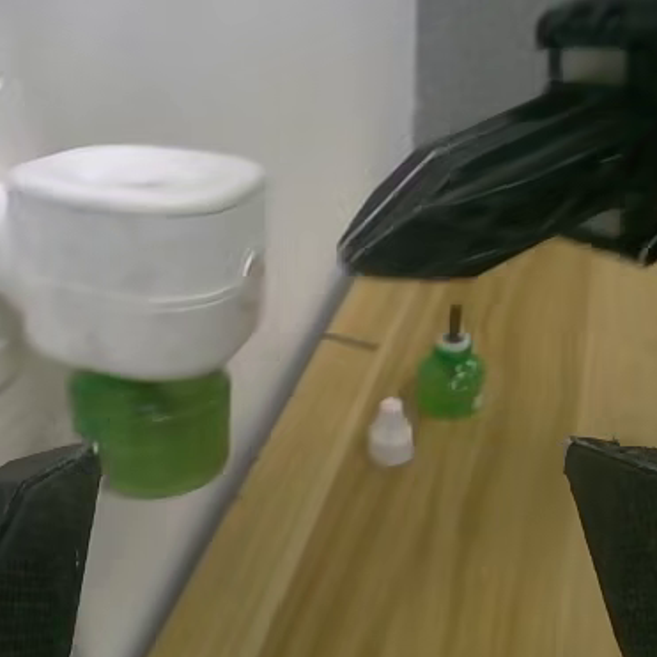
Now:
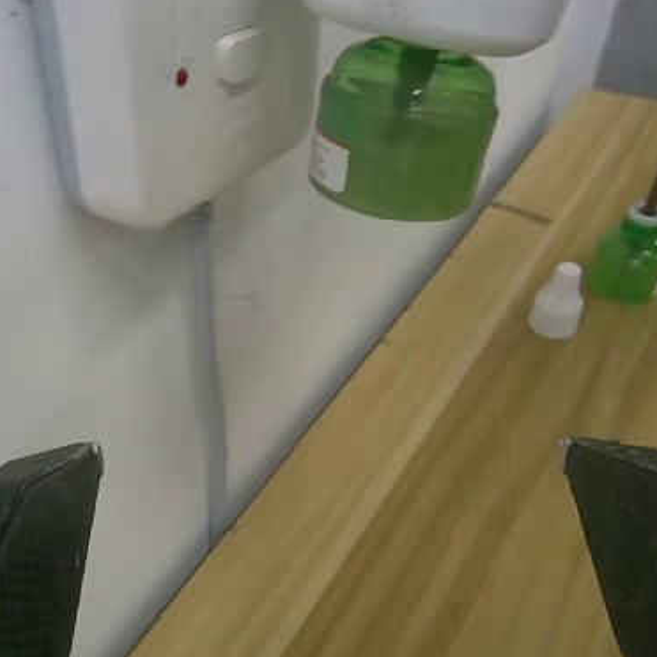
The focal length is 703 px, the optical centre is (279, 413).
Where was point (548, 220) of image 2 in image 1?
[376, 346]
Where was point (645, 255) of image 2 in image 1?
[460, 376]
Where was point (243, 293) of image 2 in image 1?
hidden
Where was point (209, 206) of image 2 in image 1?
hidden
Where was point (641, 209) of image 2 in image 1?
[447, 338]
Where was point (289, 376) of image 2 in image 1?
[137, 571]
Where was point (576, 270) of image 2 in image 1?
[397, 404]
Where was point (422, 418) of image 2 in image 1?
[279, 576]
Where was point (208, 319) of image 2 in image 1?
hidden
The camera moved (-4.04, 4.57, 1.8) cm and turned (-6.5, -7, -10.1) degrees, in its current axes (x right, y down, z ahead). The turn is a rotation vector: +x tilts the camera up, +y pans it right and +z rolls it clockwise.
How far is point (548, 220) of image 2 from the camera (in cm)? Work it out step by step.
In image 1: (376, 346)
Lens distortion: small
Corrected for the turn = (376, 346) rotated by (6.5, 7, 10.1) degrees = (485, 289)
Disparity in y = 289 - 220 = 69 px
Pixels from centre = 289 - 413 = -124 px
Depth = (focal length × move down - pixels from centre × move ahead) / disparity = (703 × 4.57 - (-124) × 1.8) / 69 = (3212.71 - (-223.2)) / 69 = 3435.91 / 69 = 49.8 cm
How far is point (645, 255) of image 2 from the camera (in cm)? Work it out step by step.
In image 1: (460, 376)
Lens distortion: small
Corrected for the turn = (460, 376) rotated by (6.5, 7, 10.1) degrees = (568, 334)
Disparity in y = 334 - 255 = 79 px
Pixels from centre = 334 - 413 = -79 px
Depth = (focal length × move down - pixels from centre × move ahead) / disparity = (703 × 4.57 - (-79) × 1.8) / 79 = (3212.71 - (-142.2)) / 79 = 3354.91 / 79 = 42.5 cm
